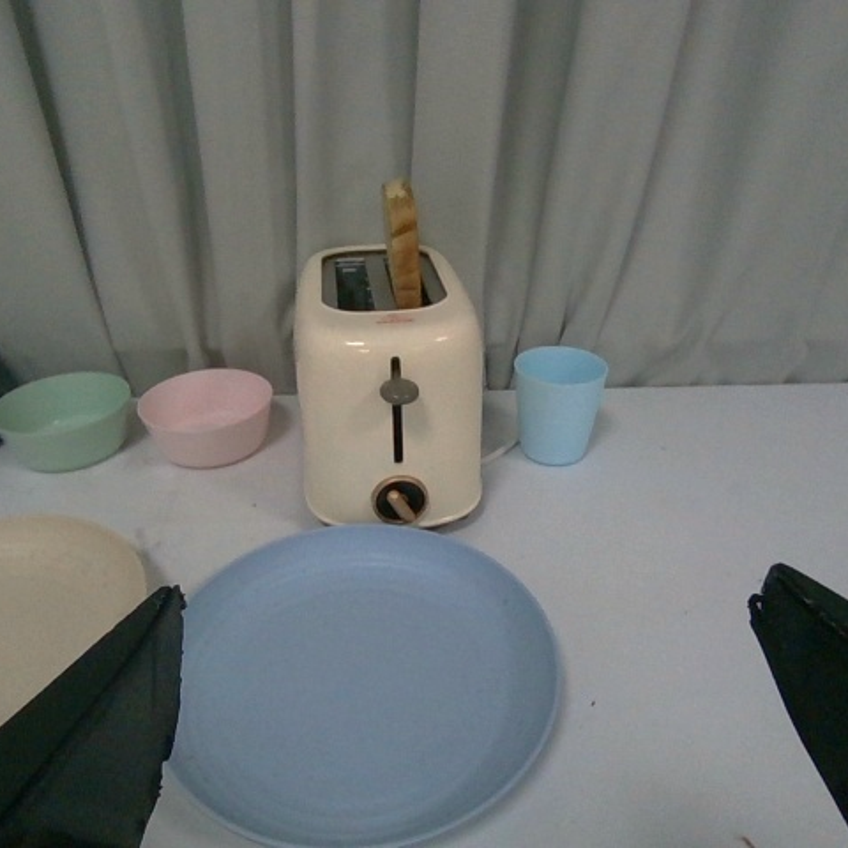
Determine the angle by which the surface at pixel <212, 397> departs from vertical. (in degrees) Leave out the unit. 26
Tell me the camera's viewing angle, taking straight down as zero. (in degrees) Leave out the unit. 61
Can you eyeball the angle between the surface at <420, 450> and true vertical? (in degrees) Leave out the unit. 1
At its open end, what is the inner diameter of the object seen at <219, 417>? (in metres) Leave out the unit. 0.114
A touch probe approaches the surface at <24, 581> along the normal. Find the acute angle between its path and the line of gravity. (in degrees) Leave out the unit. 1
